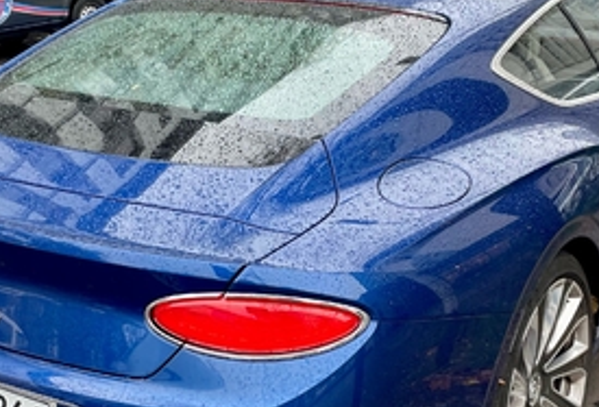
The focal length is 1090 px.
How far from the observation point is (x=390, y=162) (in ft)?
9.00

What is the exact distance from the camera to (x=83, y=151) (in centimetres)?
283

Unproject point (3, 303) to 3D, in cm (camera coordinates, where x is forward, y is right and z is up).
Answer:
(251, -69, -23)

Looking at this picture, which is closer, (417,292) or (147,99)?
(417,292)

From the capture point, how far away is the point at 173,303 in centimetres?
233

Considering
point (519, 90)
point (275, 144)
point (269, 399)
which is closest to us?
point (269, 399)

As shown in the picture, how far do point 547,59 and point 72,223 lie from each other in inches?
66.4

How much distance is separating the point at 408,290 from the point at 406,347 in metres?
0.13

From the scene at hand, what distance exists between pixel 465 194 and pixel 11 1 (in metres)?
10.5

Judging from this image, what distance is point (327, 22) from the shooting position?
3.26 m

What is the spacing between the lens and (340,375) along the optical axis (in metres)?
2.32

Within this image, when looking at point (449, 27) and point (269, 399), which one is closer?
point (269, 399)

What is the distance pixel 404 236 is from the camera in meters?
2.50

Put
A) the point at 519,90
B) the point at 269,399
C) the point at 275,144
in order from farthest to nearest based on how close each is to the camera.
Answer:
the point at 519,90 > the point at 275,144 > the point at 269,399

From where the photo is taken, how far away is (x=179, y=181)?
2597 mm

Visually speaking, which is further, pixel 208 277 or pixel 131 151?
pixel 131 151

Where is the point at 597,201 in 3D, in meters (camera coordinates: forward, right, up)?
(3.23, 0.87, 0.01)

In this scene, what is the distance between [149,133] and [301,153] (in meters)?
0.46

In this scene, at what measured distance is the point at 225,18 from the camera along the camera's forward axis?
343 centimetres

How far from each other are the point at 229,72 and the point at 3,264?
0.95 m

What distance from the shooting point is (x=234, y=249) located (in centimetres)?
235

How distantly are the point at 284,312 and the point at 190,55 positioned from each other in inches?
48.8

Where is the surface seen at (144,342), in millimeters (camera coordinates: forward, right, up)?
(2360, -337, -303)
